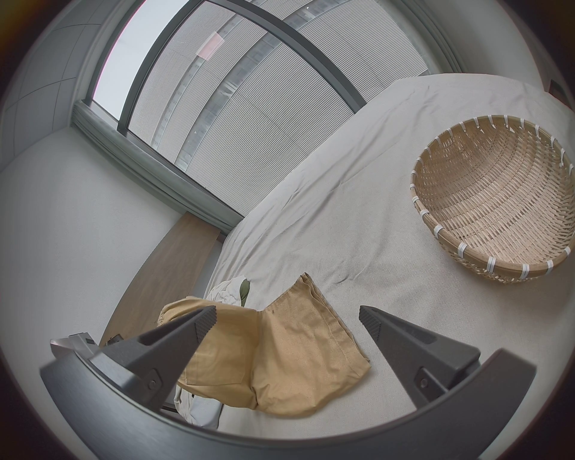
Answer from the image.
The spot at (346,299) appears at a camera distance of 26cm.
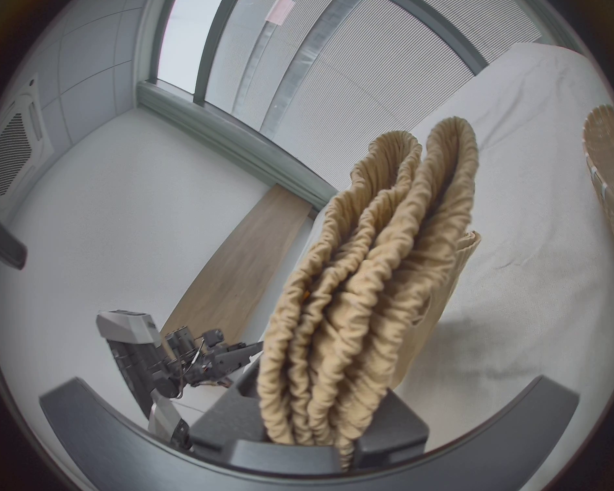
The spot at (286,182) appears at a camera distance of 137cm.
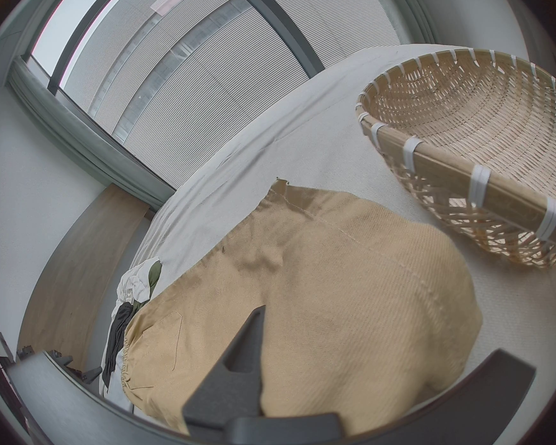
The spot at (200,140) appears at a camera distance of 104cm.
